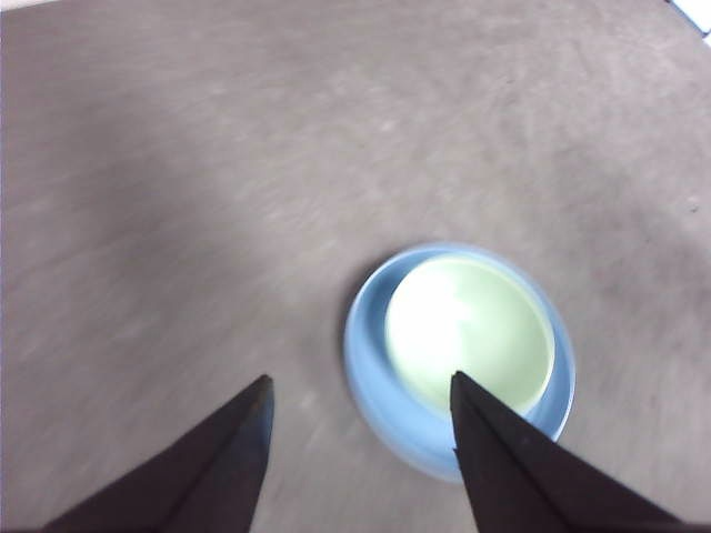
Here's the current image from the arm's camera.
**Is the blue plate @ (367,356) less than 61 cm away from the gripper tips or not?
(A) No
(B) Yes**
B

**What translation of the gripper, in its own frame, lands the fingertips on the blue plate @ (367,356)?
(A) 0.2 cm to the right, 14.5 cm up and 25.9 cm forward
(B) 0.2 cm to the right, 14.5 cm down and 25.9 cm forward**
B

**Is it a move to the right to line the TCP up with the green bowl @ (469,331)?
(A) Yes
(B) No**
A

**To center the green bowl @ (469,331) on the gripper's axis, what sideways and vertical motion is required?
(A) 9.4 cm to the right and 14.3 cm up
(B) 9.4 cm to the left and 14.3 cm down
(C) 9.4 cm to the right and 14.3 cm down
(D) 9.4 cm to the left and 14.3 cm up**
C

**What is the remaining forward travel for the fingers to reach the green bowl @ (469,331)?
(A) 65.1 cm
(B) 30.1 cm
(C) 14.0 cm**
B

